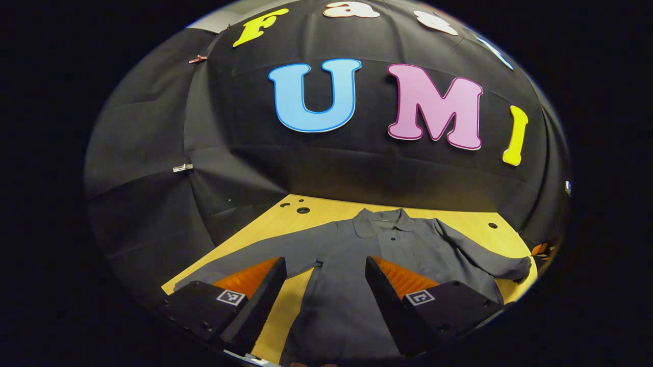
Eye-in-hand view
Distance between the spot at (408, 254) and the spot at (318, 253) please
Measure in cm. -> approx. 24.5 centimeters
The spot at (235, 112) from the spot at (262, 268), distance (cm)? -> approx. 73.4 centimeters
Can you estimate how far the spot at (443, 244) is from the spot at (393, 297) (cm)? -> approx. 44.7 centimeters
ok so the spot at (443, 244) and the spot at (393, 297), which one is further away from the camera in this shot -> the spot at (443, 244)
